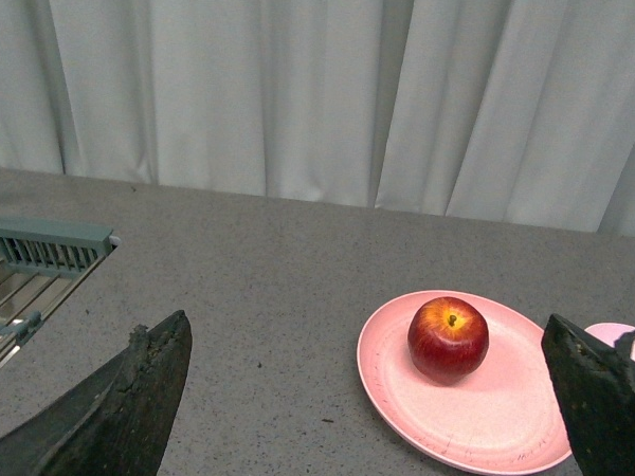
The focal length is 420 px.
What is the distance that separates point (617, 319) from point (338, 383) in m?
0.390

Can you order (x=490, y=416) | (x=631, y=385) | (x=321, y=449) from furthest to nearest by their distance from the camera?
(x=490, y=416) > (x=321, y=449) > (x=631, y=385)

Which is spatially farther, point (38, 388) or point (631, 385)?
point (38, 388)

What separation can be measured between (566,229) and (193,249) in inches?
24.96

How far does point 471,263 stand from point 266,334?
1.089ft

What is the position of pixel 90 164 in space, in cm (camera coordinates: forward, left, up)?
(80.2, 42.8, 13.8)

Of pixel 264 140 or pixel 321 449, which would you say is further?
pixel 264 140

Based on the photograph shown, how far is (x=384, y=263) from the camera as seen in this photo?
0.618m

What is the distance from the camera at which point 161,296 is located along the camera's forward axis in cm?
53.6

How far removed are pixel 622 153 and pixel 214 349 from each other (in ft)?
2.224

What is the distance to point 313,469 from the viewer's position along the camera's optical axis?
354 millimetres

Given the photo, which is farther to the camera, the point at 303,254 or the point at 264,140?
the point at 264,140

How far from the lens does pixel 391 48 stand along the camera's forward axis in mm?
634

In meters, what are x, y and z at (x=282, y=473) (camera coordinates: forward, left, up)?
(0.349, 0.030, -0.198)

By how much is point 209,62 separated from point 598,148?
62.4 centimetres

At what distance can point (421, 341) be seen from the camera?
16.06 inches

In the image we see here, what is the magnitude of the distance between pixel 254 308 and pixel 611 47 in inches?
23.74

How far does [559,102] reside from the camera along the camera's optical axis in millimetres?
629

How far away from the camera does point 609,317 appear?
0.542m

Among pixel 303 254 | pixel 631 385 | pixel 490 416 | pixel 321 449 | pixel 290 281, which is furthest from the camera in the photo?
pixel 303 254

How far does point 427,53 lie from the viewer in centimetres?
60.7

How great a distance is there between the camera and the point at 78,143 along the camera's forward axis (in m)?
0.781

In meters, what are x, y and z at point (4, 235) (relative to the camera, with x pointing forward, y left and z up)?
(0.646, 0.477, 0.004)
